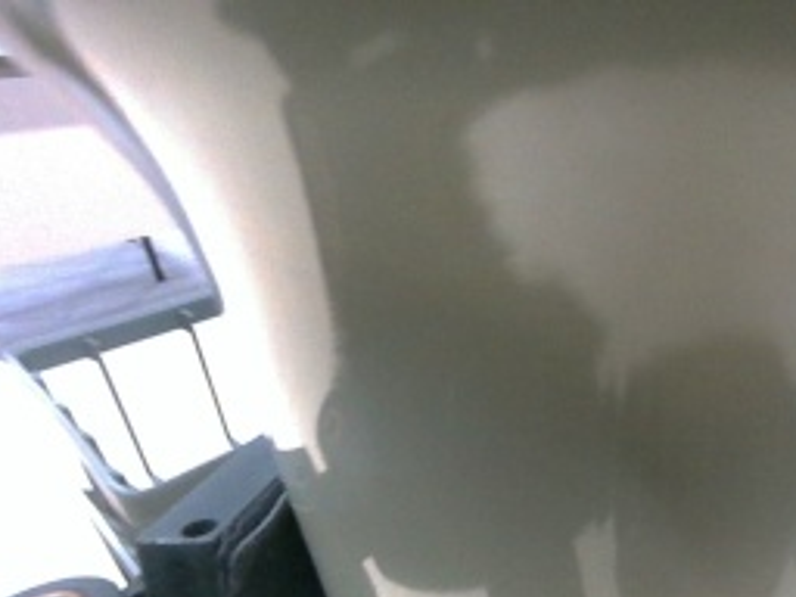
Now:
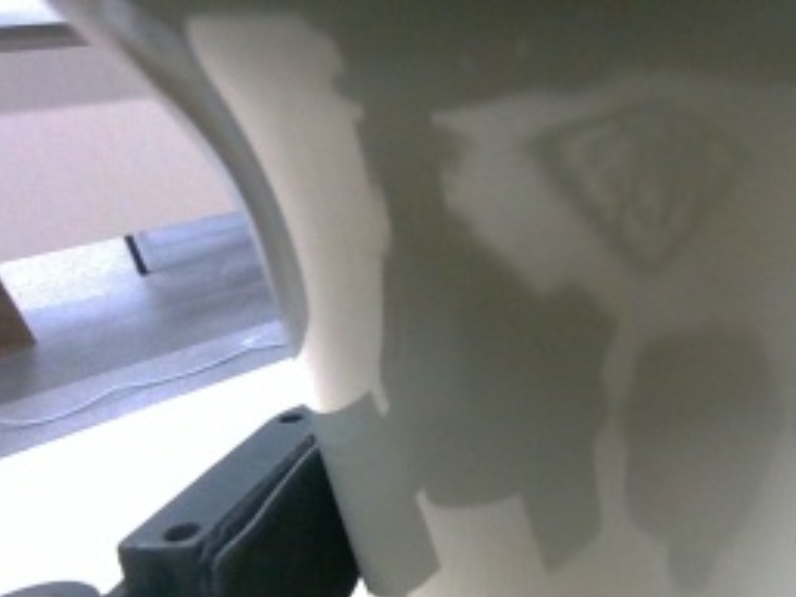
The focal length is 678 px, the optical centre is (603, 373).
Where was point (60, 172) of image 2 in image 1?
out of view
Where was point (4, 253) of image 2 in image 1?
out of view
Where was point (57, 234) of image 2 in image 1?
out of view
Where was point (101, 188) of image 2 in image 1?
out of view
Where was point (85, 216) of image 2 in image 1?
out of view
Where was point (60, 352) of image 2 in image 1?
out of view
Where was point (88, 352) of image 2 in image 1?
out of view
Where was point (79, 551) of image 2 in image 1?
out of view
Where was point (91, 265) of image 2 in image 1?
out of view
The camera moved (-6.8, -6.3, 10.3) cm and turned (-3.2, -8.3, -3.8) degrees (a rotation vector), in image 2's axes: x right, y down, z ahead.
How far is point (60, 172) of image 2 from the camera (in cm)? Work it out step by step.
In image 1: out of view, so can't triangulate
Depth ≈ 119.4 cm
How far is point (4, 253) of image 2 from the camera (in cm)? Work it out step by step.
In image 1: out of view, so can't triangulate
Depth ≈ 120.0 cm
